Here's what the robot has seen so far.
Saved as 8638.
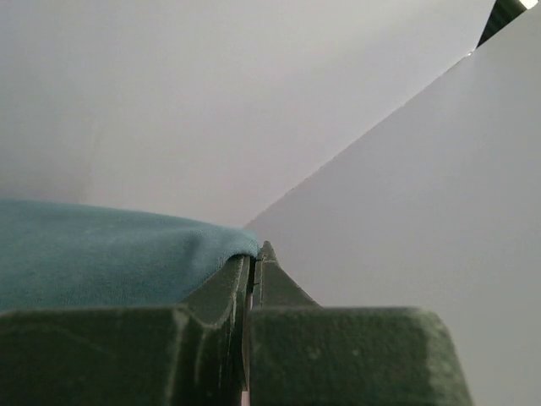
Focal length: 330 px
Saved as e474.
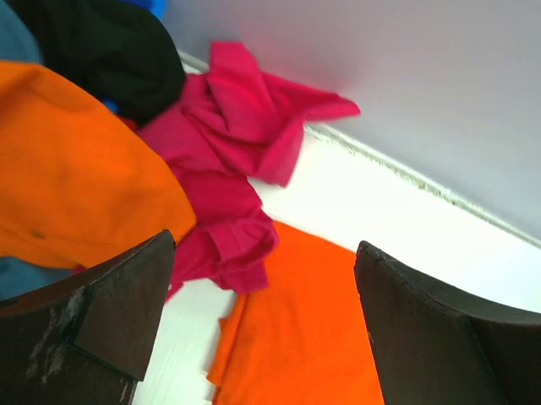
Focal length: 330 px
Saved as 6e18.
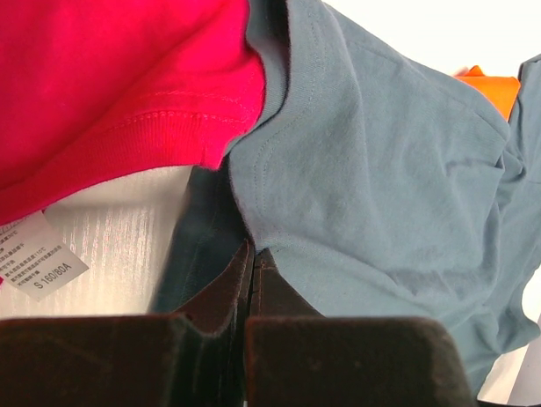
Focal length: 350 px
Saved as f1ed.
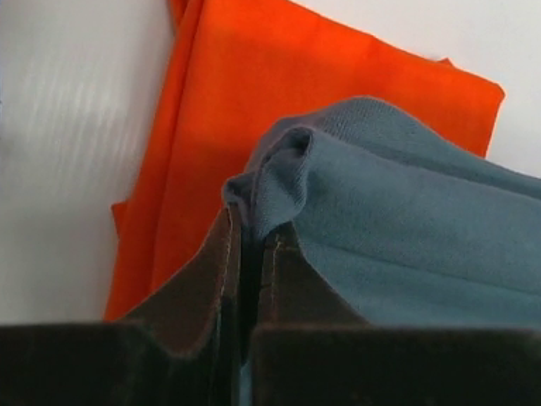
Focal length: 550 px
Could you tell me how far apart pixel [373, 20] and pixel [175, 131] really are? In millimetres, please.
157 mm.
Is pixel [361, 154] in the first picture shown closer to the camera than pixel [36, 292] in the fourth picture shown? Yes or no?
No.
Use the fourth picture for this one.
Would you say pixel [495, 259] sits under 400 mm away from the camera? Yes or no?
Yes.
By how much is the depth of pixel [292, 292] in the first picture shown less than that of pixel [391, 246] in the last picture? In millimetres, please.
72 mm.
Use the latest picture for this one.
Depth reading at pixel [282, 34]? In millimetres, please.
275 mm.
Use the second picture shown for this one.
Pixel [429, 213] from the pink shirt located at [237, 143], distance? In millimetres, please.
294 mm.
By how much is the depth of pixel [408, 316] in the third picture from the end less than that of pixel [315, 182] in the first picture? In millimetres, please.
592 mm.
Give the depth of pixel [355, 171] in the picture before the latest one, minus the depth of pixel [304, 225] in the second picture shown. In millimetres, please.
-199 mm.
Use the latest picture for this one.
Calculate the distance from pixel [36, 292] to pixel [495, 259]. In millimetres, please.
189 mm.
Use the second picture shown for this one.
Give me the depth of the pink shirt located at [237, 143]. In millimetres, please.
297 mm.
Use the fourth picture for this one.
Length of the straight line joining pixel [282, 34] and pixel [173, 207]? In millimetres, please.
102 mm.
